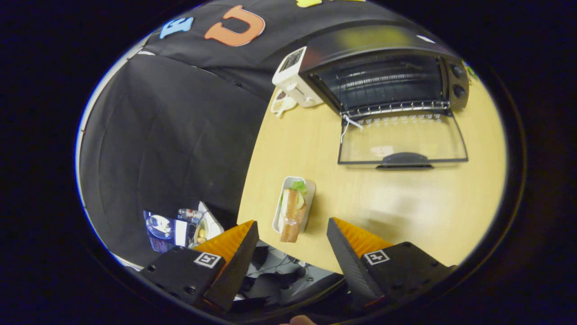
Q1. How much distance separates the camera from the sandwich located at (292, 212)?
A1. 27.6 centimetres

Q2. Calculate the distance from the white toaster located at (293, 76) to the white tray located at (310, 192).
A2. 33.3 centimetres

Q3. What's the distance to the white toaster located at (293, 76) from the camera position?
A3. 30.2 centimetres

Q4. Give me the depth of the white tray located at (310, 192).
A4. 35.3 centimetres

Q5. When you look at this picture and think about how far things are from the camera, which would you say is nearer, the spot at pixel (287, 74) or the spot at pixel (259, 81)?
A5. the spot at pixel (287, 74)

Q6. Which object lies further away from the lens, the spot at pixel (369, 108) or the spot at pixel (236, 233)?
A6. the spot at pixel (369, 108)

